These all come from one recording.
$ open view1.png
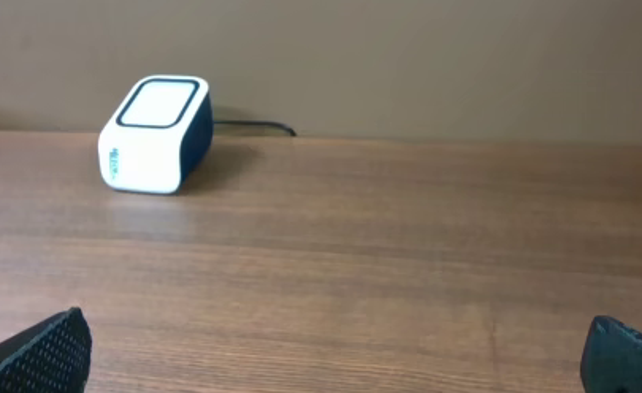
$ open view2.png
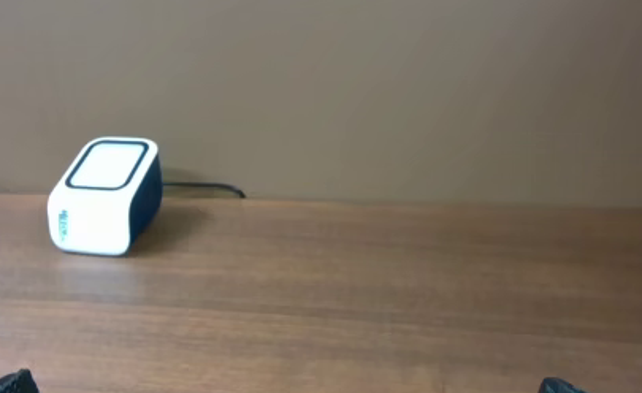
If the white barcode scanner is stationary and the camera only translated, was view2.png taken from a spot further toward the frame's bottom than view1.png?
no

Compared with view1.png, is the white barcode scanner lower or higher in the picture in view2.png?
lower

